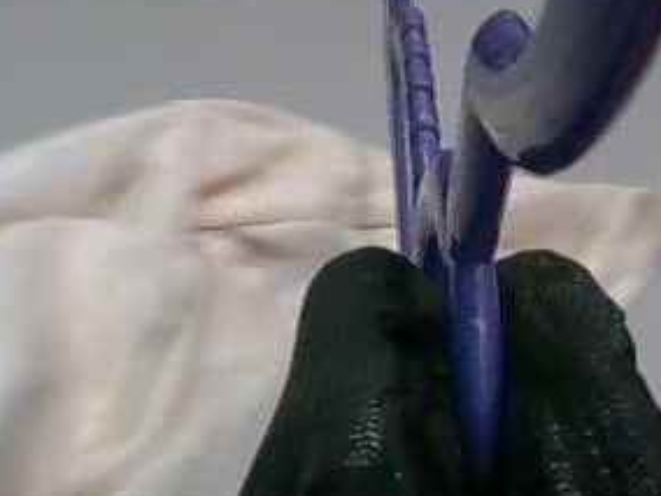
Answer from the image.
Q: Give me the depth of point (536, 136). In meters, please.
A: It's about 0.059 m away.
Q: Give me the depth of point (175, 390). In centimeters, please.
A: It's 26.9 cm away.
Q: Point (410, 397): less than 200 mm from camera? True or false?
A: true
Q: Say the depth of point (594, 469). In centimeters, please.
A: The depth is 6.3 cm.
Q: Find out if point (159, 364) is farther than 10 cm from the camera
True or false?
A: true
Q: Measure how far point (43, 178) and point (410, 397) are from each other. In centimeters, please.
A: Somewhere around 26.2 cm.
